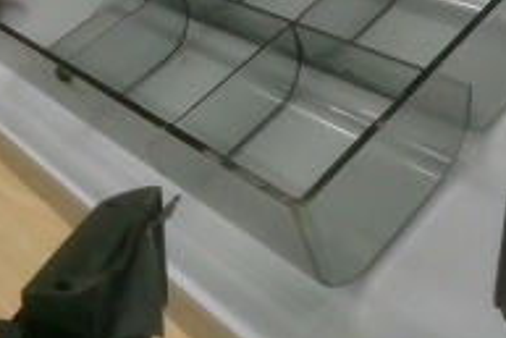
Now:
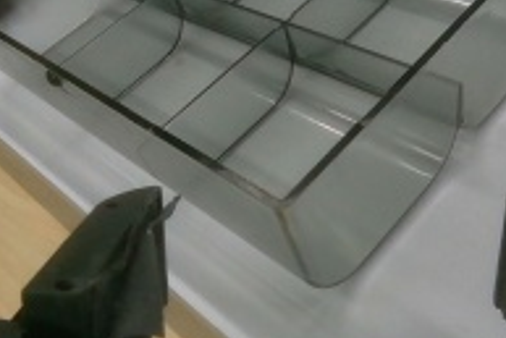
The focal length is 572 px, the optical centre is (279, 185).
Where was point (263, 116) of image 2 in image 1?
[270, 115]
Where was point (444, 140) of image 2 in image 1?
[452, 141]
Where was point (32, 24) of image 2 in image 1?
[35, 20]
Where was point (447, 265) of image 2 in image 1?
[453, 266]
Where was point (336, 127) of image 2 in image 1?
[344, 126]
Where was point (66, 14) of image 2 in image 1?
[70, 10]
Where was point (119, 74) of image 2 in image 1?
[123, 71]
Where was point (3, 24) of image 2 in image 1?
[9, 19]
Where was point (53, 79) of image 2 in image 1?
[63, 76]
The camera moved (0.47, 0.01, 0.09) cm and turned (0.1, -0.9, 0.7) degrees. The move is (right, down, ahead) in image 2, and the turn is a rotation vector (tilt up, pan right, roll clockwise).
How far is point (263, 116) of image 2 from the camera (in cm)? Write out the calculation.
Match in image 1: (270, 115)
Lens distortion: small
Without the rotation = (270, 115) rotated by (-0.1, 0.9, -0.7) degrees = (278, 116)
Parallax in x = 278 - 263 = 15 px
Pixels from centre = 278 - 279 = -1 px
Depth = (focal length * move right - pixels from centre * move ahead) / parallax = (572 * 0.47 - (-1) * 0.09) / 15 = (268.84 - (-0.09)) / 15 = 268.93 / 15 = 17.9 cm
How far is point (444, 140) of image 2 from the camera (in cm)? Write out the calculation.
Match in image 1: (452, 141)
Lens distortion: small
Without the rotation = (452, 141) rotated by (-0.1, 0.9, -0.7) degrees = (461, 140)
Parallax in x = 461 - 444 = 17 px
Pixels from centre = 461 - 279 = 182 px
Depth = (focal length * move right - pixels from centre * move ahead) / parallax = (572 * 0.47 - 182 * 0.09) / 17 = (268.84 - 16.38) / 17 = 252.46 / 17 = 14.9 cm
